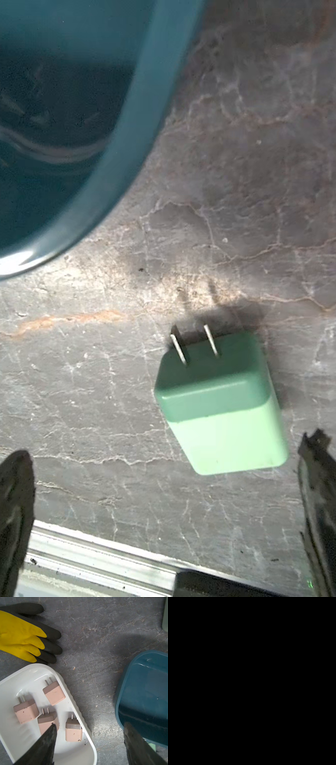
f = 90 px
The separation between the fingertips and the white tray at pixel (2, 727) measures 0.214 m.
